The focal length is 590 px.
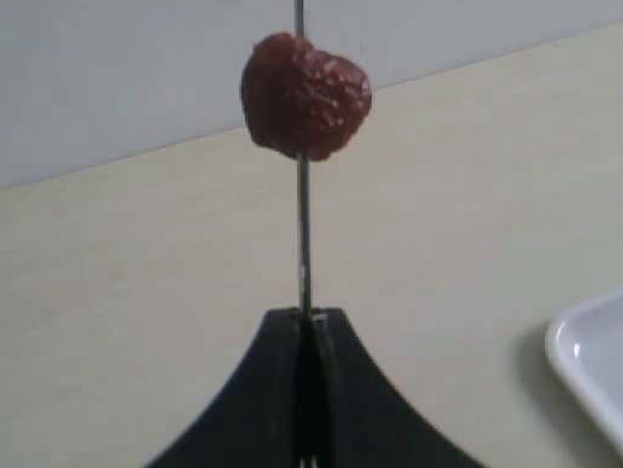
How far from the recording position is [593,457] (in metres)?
0.288

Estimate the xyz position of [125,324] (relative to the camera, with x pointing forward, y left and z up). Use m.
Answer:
(0.371, 0.115, -0.056)

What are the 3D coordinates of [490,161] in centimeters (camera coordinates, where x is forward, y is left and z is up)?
(44.3, -13.3, 5.4)

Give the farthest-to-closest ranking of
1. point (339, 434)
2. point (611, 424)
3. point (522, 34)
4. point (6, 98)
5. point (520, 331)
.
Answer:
point (522, 34) > point (6, 98) > point (520, 331) > point (611, 424) > point (339, 434)

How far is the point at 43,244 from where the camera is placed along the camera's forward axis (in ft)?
1.409

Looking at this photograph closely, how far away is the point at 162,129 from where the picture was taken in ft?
1.610

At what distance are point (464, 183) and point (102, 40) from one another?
0.932 feet

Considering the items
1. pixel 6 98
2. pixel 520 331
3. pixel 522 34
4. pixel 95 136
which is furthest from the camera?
pixel 522 34

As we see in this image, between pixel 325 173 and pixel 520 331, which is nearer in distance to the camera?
pixel 520 331

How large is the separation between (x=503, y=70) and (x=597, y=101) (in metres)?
0.086

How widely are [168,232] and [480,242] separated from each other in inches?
8.49

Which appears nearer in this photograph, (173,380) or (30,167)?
(173,380)

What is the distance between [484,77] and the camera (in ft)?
1.727

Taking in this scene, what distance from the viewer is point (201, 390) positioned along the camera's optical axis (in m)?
0.333

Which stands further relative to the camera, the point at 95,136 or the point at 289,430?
the point at 95,136

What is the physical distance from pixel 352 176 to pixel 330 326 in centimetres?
34.7

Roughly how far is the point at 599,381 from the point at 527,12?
351mm

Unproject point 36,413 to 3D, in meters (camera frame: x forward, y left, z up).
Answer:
(0.334, 0.152, -0.098)

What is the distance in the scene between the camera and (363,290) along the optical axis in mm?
370

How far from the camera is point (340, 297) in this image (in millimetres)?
368

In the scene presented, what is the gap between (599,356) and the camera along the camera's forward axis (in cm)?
32.1

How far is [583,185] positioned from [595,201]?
0.017 metres

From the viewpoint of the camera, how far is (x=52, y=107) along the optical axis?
0.447 m
